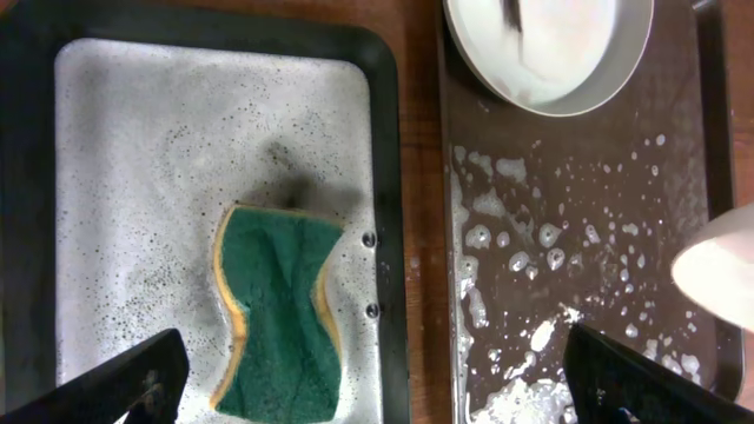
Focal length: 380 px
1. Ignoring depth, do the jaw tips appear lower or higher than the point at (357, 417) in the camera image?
Higher
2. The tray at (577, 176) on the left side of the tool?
No
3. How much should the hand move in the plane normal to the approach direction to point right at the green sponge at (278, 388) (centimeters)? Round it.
Left by 6 centimeters; down by 11 centimeters
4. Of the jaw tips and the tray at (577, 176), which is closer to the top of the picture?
The tray at (577, 176)
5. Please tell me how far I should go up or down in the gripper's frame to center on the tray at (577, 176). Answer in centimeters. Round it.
Down by 4 centimeters
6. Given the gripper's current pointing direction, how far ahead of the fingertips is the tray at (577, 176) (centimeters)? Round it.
Approximately 23 centimeters
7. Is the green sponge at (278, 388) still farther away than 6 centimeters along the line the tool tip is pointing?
Yes
